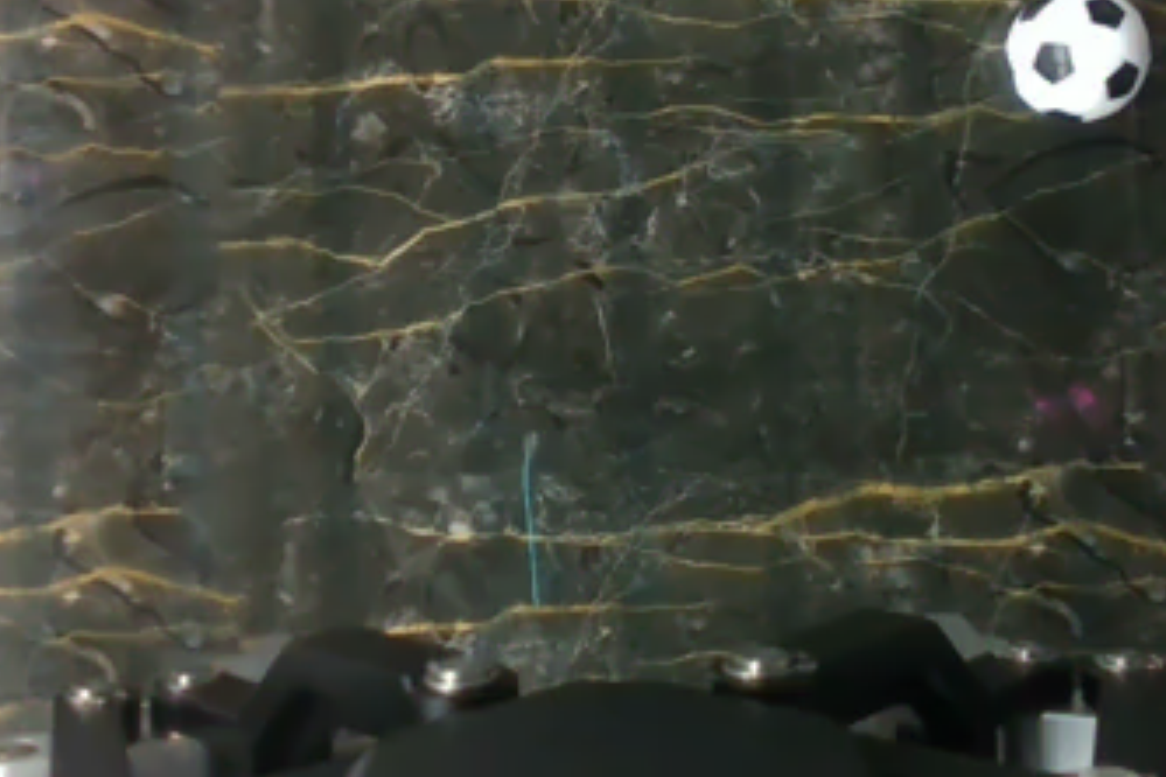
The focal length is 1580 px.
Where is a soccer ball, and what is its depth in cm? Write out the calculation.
Pixel: (1076, 43)
Edge pixels: (1006, 52), (1150, 52)
Apparent span = 1150 - 1006 = 144 px
True span ≈ 3.4 cm
Distance from the camera = focal length * true span / apparent span = 1580 * 3.4 / 144 = 37.3 cm
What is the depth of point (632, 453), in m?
0.423
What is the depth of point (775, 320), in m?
0.424
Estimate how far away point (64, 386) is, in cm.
42.0
